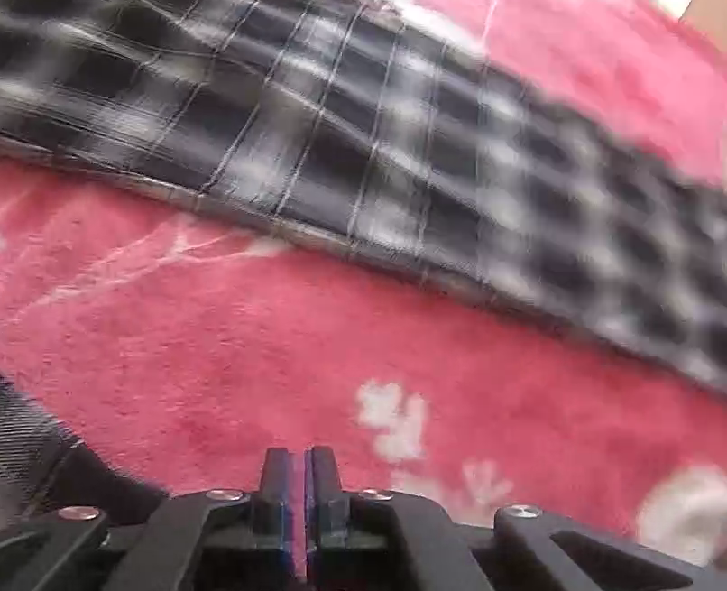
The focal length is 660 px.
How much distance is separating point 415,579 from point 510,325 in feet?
0.752

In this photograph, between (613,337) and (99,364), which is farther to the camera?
(613,337)

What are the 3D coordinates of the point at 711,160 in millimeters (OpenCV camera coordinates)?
(311, -119, 532)

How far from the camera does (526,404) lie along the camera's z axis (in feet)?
0.875

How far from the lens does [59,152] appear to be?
259mm

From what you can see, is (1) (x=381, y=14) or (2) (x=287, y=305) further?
(1) (x=381, y=14)

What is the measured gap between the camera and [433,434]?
240mm

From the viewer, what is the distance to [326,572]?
0.303 ft

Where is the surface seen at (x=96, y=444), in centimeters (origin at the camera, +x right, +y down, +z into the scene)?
(-8.1, 4.6, 19.1)

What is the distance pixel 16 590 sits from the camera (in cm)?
6.1

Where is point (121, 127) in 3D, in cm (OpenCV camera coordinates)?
(-10.7, -7.6, 28.1)

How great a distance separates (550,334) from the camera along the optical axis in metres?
0.299

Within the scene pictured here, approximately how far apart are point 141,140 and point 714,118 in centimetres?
57.5

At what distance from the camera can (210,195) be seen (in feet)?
0.895

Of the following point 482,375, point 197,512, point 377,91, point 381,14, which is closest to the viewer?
point 197,512

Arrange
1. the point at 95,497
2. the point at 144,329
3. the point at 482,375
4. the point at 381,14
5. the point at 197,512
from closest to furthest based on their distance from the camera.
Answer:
the point at 197,512
the point at 95,497
the point at 144,329
the point at 482,375
the point at 381,14

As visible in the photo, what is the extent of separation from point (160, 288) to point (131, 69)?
13.9cm

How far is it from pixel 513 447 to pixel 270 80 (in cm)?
22.2

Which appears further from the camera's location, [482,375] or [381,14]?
[381,14]

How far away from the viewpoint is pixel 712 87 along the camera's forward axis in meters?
0.668

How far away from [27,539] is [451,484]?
0.176 meters

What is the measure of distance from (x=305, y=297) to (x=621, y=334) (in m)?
0.161

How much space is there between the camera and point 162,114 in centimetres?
29.6
